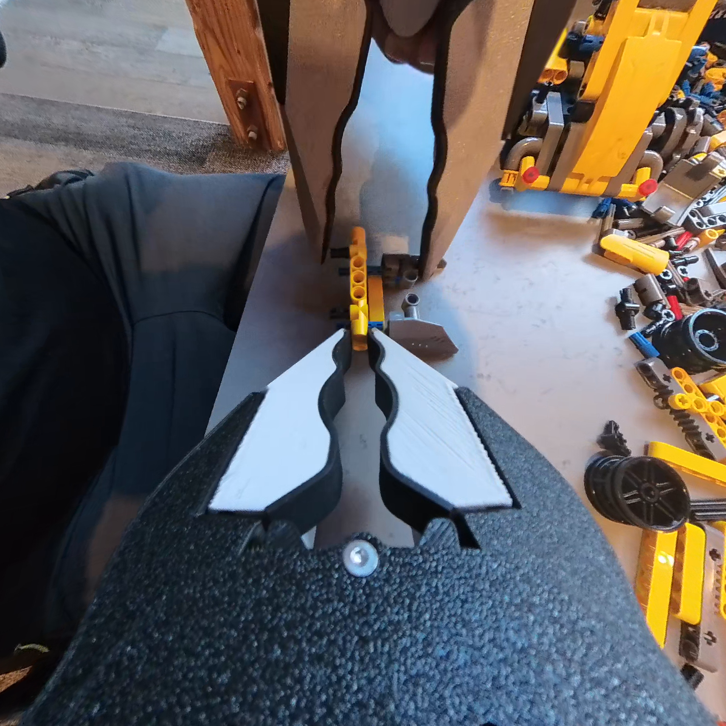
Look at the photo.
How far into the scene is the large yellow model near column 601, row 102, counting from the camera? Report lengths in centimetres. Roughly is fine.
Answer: 15
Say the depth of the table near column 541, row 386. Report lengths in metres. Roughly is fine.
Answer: 0.16
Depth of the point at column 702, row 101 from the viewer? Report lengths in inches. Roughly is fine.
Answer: 9
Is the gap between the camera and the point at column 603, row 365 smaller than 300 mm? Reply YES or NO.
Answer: YES
